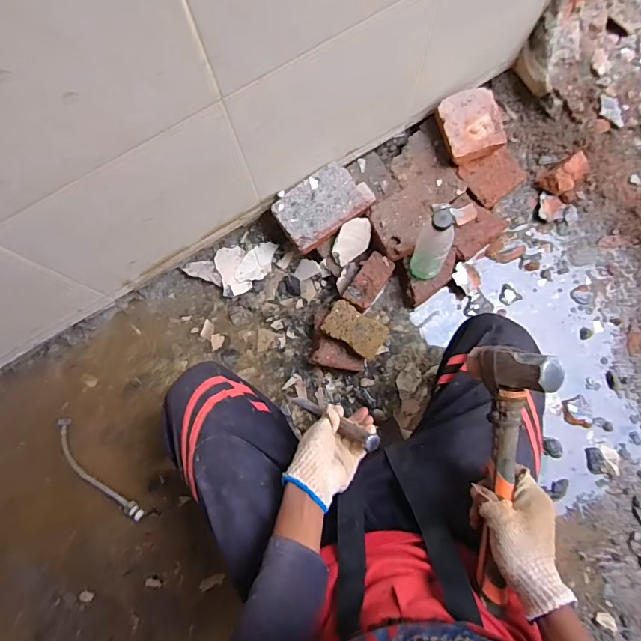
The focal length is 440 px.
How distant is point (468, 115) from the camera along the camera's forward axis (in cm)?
82.1

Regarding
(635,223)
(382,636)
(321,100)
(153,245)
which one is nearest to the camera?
(382,636)

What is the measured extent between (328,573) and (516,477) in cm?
23.1

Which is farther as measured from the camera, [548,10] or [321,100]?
[548,10]

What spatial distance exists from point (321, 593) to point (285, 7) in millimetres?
625

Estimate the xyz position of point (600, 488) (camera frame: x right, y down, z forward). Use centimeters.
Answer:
(49.8, 29.8, 78.4)

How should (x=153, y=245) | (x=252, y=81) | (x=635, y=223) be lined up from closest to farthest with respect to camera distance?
(x=252, y=81) < (x=153, y=245) < (x=635, y=223)

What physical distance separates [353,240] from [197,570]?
65.6cm

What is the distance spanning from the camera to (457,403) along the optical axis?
60.0 centimetres

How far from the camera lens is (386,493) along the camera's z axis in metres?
0.572

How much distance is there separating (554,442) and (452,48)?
0.775m

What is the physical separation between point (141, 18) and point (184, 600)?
2.767ft

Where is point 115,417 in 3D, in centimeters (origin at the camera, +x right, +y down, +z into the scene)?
(-38.8, 18.4, 83.6)

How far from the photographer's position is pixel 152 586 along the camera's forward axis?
2.508 feet

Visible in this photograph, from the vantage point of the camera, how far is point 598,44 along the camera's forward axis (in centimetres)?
86.5

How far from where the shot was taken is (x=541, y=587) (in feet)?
1.383

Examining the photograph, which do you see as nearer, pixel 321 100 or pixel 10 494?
pixel 321 100

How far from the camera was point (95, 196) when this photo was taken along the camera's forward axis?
1.896 ft

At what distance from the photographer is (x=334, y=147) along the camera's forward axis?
2.599 ft

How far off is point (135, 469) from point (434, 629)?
0.619m

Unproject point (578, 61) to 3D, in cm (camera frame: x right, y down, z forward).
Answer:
(49.2, -49.5, 84.2)

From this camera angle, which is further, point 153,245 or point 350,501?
point 153,245

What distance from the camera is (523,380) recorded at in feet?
1.494
